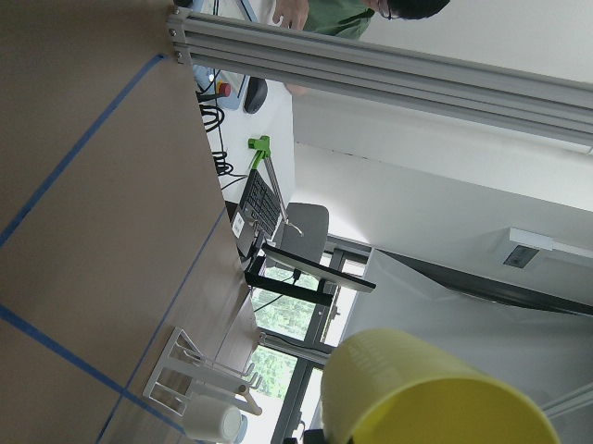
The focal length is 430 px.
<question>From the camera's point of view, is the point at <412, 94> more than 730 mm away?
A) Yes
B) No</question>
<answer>B) No</answer>
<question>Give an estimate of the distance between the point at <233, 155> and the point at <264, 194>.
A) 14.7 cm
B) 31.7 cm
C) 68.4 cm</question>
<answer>B) 31.7 cm</answer>
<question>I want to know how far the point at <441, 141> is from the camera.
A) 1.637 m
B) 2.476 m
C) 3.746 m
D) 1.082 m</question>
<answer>B) 2.476 m</answer>
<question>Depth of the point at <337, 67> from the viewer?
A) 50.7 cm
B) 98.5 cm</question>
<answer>A) 50.7 cm</answer>
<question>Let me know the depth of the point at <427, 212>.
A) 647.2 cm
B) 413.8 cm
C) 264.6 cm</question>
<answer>C) 264.6 cm</answer>
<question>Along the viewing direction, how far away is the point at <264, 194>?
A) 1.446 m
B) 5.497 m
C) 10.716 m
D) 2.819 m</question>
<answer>A) 1.446 m</answer>
